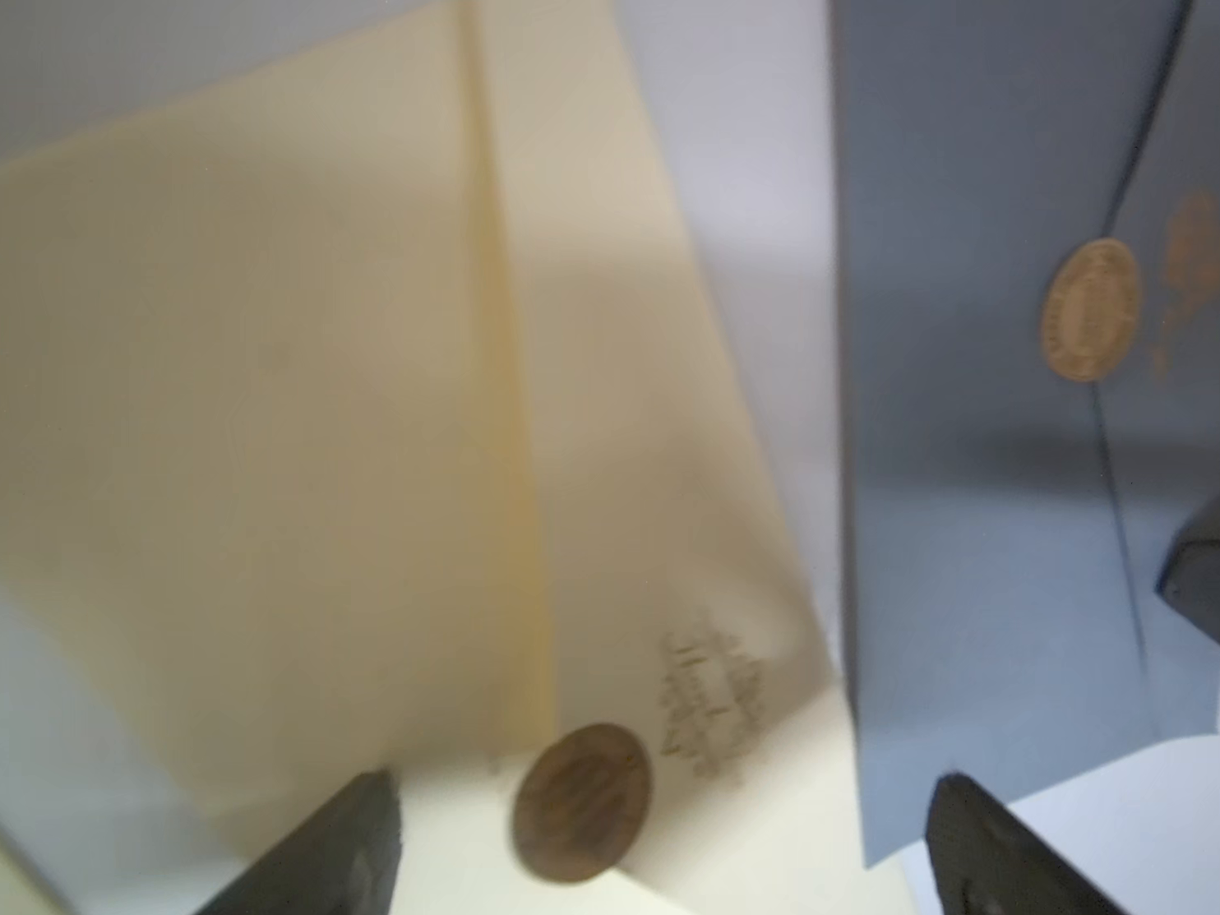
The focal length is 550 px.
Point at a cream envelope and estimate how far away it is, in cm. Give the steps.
Location: (307, 388)
Edges: (101, 689), (760, 465)
Size in the image = √((760 - 101)² + (689 - 465)²) = 696 px
Physical size ≈ 11.5 cm
Depth = focal length · physical size / size in the image = 550 · 11.5 / 696 = 9.1 cm
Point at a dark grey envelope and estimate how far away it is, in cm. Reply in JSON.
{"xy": [1037, 125], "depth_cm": 10.2}
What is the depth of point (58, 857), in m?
0.092
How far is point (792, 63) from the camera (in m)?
0.090
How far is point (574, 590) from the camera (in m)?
0.103
